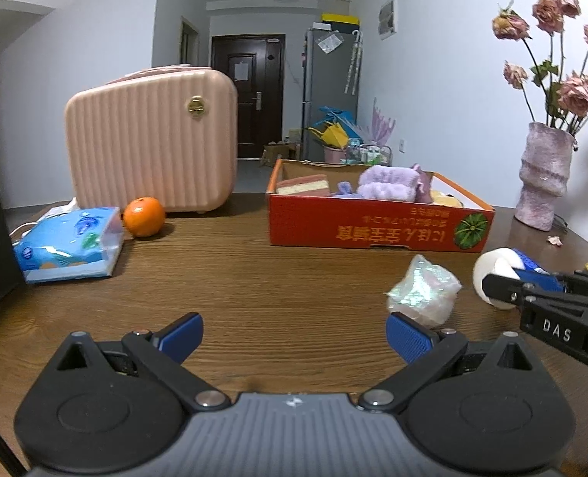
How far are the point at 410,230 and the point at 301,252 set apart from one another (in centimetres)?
14.7

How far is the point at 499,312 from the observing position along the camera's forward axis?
0.251 meters

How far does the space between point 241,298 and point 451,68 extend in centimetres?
145.6

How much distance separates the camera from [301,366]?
20.2 centimetres

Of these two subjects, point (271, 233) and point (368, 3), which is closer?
point (271, 233)

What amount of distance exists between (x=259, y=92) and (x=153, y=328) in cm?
465.8

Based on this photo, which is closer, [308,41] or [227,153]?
[227,153]

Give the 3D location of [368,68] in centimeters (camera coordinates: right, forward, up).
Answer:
(69.8, 230.2, 159.5)

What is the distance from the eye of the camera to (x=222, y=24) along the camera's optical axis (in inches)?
139.28

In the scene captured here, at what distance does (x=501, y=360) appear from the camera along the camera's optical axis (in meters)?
0.071

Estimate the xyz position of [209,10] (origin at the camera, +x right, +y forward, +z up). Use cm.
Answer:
(-133.4, 332.4, 358.7)

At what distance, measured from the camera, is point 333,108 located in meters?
2.532

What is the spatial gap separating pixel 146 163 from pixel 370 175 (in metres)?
0.346

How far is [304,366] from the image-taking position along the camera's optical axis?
202mm

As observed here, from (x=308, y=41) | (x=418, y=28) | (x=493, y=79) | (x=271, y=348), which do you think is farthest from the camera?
(x=308, y=41)

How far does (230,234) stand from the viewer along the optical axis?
399 millimetres

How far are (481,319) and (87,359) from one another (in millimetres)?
317

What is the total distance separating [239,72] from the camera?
13.108 feet

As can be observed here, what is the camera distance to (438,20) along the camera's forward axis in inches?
41.50

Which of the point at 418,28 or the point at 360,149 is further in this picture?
the point at 360,149

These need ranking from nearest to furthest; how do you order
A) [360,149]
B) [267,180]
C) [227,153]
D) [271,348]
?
1. [271,348]
2. [227,153]
3. [360,149]
4. [267,180]

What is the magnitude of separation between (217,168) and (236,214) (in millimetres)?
85

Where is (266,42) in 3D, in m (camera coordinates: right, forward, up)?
(-0.445, 3.790, 3.117)
